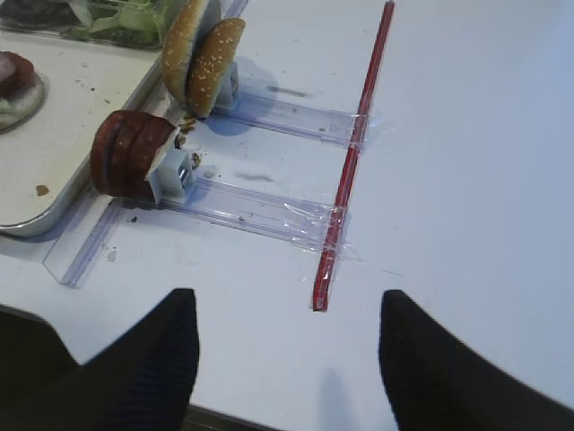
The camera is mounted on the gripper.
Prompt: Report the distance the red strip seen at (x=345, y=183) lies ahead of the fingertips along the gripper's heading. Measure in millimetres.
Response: 243 millimetres

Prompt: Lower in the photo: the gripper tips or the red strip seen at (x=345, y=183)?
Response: the gripper tips

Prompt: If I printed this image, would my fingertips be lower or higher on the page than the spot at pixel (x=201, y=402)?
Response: higher

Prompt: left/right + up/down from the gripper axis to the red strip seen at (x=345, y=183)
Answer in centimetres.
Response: 4.8 centimetres to the right, 4.5 centimetres down

